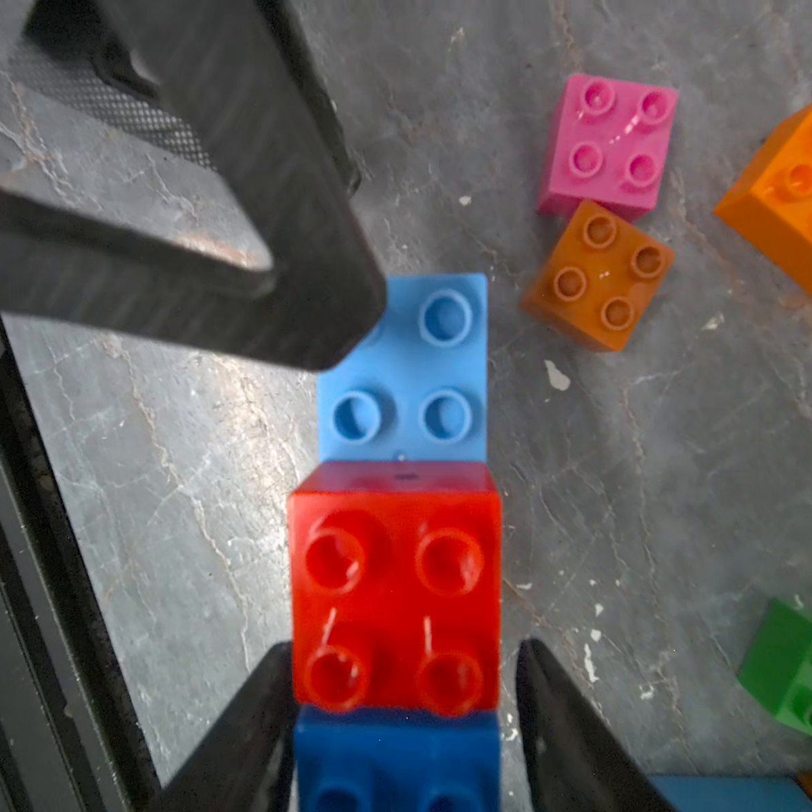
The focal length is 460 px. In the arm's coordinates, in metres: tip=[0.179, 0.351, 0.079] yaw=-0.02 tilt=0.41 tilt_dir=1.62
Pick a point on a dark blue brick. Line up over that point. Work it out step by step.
Dark blue brick: at (396, 760)
Spot straight below the gripper: (409, 664)
Offset right in the image ≈ -0.001 m
Offset up in the image ≈ 0.000 m
Image right, in the arm's axes = (cos(yaw), sin(yaw)) = (cos(-0.02), sin(-0.02)) = (1.000, -0.020)
Image up, in the arm's axes = (-sin(yaw), cos(yaw)) = (0.020, 1.000)
Move = offset right · image right + offset up · image up = -0.001 · (1.000, -0.020) + 0.000 · (0.020, 1.000) = (-0.001, 0.000) m
Goal = tip + move = (0.179, 0.351) + (-0.001, 0.000) = (0.178, 0.351) m
Length of the move = √((-0.001)² + 0.000²) = 0.001 m
Already lined up (within 0.02 m)? 0.001 < 0.02, so yes
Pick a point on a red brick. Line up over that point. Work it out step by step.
Red brick: at (396, 584)
Spot straight below the gripper: (409, 664)
Offset right in the image ≈ -0.001 m
Offset up in the image ≈ 0.025 m
Image right, in the arm's axes = (cos(yaw), sin(yaw)) = (cos(-0.02), sin(-0.02)) = (1.000, -0.020)
Image up, in the arm's axes = (-sin(yaw), cos(yaw)) = (0.020, 1.000)
Move = offset right · image right + offset up · image up = -0.001 · (1.000, -0.020) + 0.025 · (0.020, 1.000) = (-0.001, 0.025) m
Goal = tip + move = (0.179, 0.351) + (-0.001, 0.025) = (0.178, 0.376) m
Length of the move = √((-0.001)² + 0.025²) = 0.025 m
Already lined up (within 0.02 m)? 0.025 ≥ 0.02, so no
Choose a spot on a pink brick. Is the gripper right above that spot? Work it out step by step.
Pink brick: at (605, 147)
Spot straight below the gripper: (409, 664)
Offset right in the image ≈ 0.056 m
Offset up in the image ≈ 0.119 m
Image right, in the arm's axes = (cos(yaw), sin(yaw)) = (cos(-0.02), sin(-0.02)) = (1.000, -0.020)
Image up, in the arm's axes = (-sin(yaw), cos(yaw)) = (0.020, 1.000)
Move = offset right · image right + offset up · image up = 0.056 · (1.000, -0.020) + 0.119 · (0.020, 1.000) = (0.058, 0.118) m
Goal = tip + move = (0.179, 0.351) + (0.058, 0.118) = (0.237, 0.469) m
Length of the move = √(0.058² + 0.118²) = 0.131 m
Lined up (within 0.02 m)? 0.131 ≥ 0.02, so no
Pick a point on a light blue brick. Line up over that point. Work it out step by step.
Light blue brick: at (402, 373)
Spot straight below the gripper: (409, 664)
Offset right in the image ≈ -0.001 m
Offset up in the image ≈ 0.057 m
Image right, in the arm's axes = (cos(yaw), sin(yaw)) = (cos(-0.02), sin(-0.02)) = (1.000, -0.020)
Image up, in the arm's axes = (-sin(yaw), cos(yaw)) = (0.020, 1.000)
Move = offset right · image right + offset up · image up = -0.001 · (1.000, -0.020) + 0.057 · (0.020, 1.000) = (0.000, 0.057) m
Goal = tip + move = (0.179, 0.351) + (0.000, 0.057) = (0.179, 0.408) m
Length of the move = √(0.000² + 0.057²) = 0.057 m
Already lined up (within 0.02 m)? 0.057 ≥ 0.02, so no
